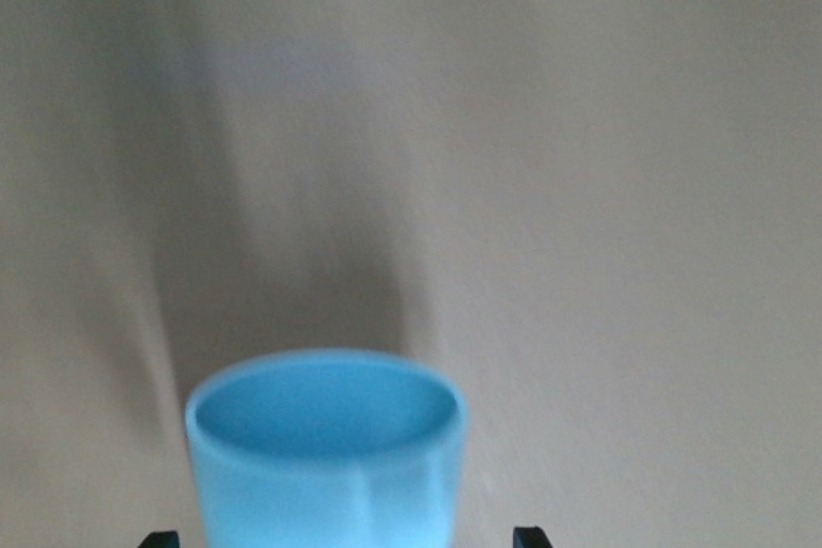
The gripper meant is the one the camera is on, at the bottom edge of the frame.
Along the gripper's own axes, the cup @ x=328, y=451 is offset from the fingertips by 8 mm to the left, 17 mm up and 27 mm forward.
